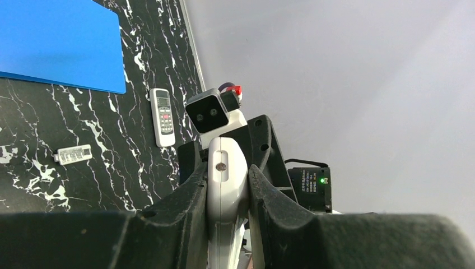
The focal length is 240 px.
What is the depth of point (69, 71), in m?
0.370
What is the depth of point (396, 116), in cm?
63.9
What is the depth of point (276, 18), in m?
0.681
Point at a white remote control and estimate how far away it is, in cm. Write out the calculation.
Pixel: (161, 103)
Edges: (158, 88), (166, 146)
Size in pixels = sqrt((166 - 158)^2 + (146 - 88)^2) = 59 px
Actual size: about 13.3 cm
Depth = focal length * actual size / size in pixels = 240 * 13.3 / 59 = 54.1 cm
